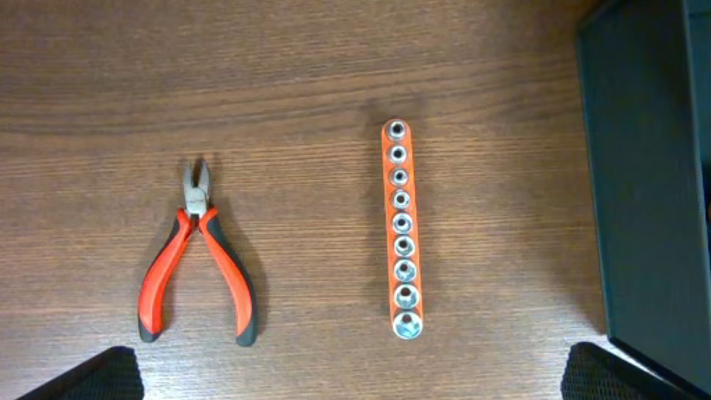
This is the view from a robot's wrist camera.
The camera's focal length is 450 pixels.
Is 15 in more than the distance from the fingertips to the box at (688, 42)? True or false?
True.

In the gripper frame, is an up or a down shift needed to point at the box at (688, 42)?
Up.

